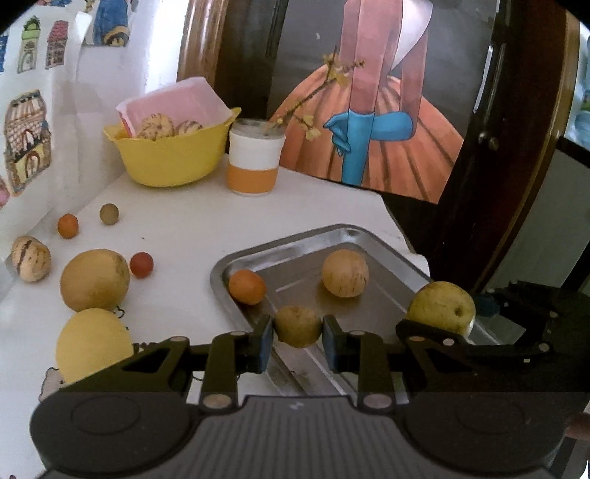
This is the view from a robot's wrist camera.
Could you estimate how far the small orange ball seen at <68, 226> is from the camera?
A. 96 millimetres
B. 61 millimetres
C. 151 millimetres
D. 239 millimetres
D
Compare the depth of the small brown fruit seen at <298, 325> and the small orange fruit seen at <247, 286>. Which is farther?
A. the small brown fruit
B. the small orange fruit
B
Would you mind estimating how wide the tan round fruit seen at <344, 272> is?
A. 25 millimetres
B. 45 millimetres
B
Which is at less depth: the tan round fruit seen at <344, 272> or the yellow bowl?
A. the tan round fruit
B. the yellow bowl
A
